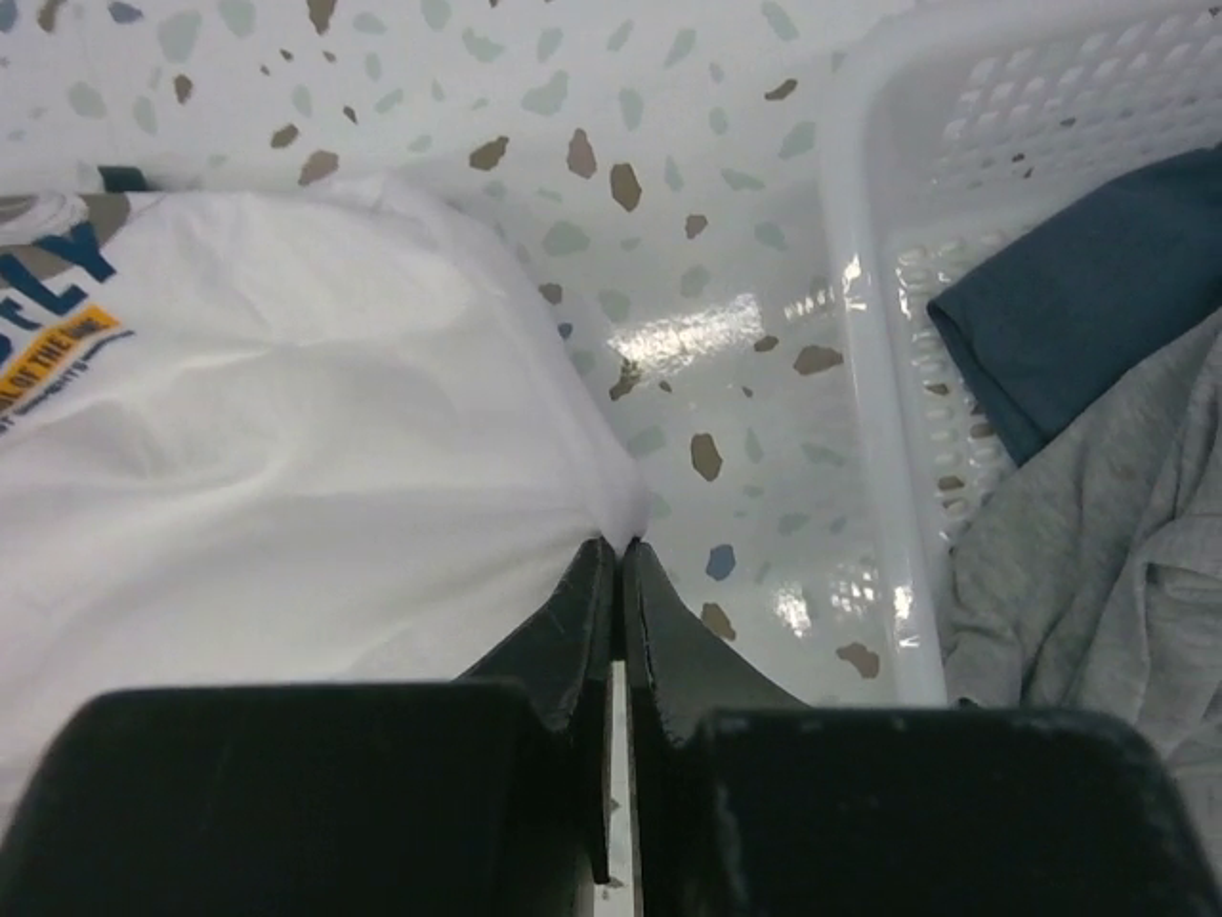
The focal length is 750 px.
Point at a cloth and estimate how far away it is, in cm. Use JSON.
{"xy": [1041, 329], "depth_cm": 28.4}
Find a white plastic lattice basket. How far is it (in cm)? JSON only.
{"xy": [978, 115], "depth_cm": 24.0}
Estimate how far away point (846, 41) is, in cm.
30.7
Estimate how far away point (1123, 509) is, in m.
0.265
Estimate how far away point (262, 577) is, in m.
0.291
